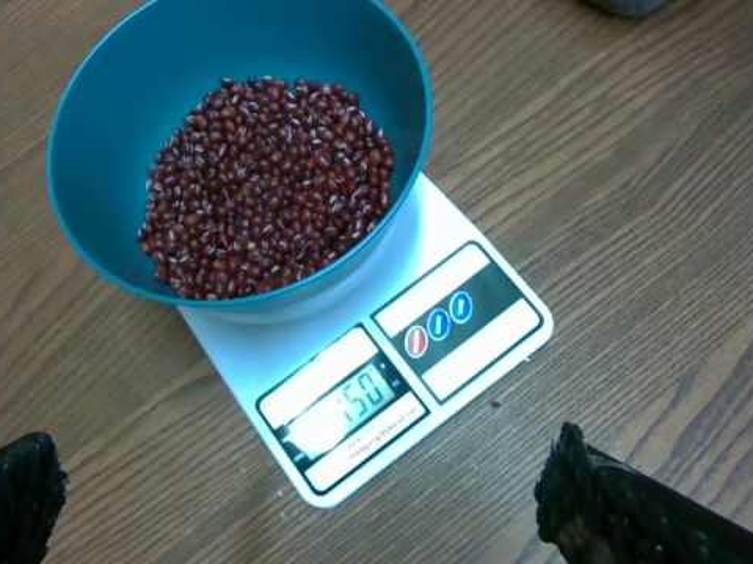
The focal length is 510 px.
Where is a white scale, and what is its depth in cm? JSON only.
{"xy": [352, 375], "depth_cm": 25.4}
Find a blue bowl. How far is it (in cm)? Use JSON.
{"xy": [189, 41], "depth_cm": 26.0}
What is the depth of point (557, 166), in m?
0.293
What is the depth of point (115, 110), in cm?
25.4
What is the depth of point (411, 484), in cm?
25.0
